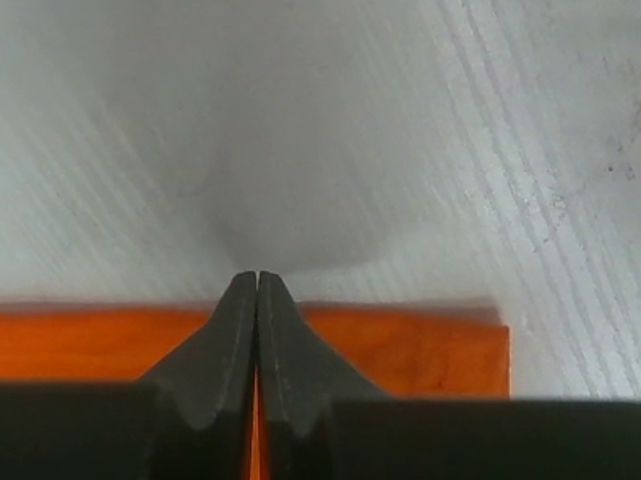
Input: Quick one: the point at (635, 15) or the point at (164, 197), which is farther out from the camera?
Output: the point at (164, 197)
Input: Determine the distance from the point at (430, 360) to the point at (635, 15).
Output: 91 mm
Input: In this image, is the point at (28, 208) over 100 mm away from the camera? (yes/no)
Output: yes
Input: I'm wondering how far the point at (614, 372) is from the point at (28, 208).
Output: 158 mm
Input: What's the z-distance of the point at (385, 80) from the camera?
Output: 139 mm
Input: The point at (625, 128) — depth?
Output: 142 mm
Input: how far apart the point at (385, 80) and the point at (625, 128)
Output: 53 mm
